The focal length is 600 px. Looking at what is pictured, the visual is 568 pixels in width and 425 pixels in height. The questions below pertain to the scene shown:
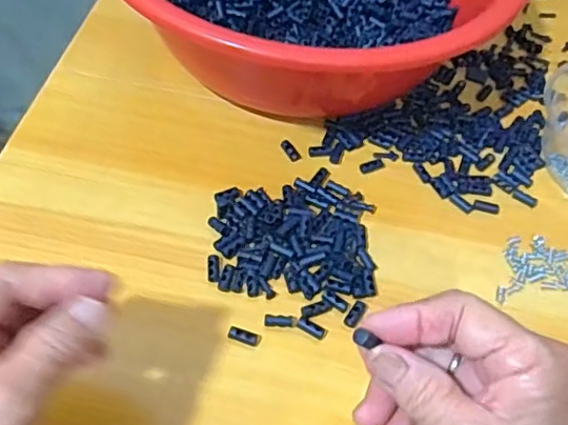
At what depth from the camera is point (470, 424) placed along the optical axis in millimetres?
244

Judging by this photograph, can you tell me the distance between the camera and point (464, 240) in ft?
1.454

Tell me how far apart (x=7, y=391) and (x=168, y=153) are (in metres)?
0.260

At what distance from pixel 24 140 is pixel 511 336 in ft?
1.244

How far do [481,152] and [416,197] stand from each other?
7.7 cm

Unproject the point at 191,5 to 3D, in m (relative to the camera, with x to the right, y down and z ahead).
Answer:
(-0.083, -0.185, 0.535)

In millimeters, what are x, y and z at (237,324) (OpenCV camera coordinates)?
(-30, 73, 387)

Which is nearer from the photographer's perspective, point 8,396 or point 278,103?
point 8,396

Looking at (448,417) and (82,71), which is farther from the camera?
(82,71)

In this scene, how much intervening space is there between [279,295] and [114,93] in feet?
0.759

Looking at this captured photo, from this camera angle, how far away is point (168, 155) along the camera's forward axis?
46.7 centimetres

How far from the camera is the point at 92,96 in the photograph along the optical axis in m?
0.497

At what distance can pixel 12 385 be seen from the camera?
0.783 ft

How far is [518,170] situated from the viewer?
1.588ft

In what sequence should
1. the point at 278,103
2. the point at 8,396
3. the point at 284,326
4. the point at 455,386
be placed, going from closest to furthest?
the point at 8,396 → the point at 455,386 → the point at 284,326 → the point at 278,103

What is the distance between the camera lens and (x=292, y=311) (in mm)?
395

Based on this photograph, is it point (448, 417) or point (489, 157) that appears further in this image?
point (489, 157)

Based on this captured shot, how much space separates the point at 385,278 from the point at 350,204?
0.212ft

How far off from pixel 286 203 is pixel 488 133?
0.626ft

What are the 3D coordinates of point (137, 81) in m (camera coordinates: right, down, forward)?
(-0.126, -0.112, 0.510)

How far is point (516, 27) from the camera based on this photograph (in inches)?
23.63

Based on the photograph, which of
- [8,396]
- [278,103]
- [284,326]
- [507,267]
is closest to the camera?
[8,396]

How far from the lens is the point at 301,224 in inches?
16.77
